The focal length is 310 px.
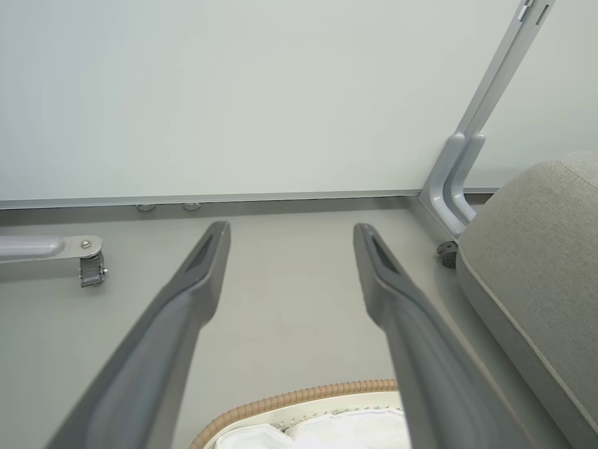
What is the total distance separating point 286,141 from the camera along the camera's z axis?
585 millimetres

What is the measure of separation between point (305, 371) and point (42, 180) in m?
0.546

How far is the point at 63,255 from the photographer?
1.527 feet

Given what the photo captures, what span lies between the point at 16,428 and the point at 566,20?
3.629 feet

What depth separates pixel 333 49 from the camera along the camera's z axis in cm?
49.2

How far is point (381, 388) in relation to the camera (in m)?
0.342

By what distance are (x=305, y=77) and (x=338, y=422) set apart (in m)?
0.498

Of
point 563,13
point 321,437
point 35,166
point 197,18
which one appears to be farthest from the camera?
point 563,13

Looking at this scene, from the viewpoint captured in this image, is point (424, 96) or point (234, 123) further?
point (424, 96)

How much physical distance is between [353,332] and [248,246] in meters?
0.266

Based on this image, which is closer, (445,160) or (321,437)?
(321,437)

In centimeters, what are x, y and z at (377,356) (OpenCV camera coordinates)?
(13.1, 21.9, 52.8)

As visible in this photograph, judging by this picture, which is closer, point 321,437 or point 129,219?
point 321,437

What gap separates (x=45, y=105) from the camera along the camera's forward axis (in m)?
0.424

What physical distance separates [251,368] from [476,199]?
0.764 m

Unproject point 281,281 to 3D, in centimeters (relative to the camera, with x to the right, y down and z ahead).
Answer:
(-3.2, 11.0, 60.0)

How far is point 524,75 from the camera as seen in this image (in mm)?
641

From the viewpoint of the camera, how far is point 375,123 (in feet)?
2.016

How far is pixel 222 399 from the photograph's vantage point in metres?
0.434

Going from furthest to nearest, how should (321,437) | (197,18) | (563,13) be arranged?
1. (563,13)
2. (197,18)
3. (321,437)

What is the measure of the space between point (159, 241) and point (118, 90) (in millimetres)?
291

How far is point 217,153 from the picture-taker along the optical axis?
22.10 inches

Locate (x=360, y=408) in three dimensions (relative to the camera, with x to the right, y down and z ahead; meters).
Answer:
(0.070, 0.211, 0.360)
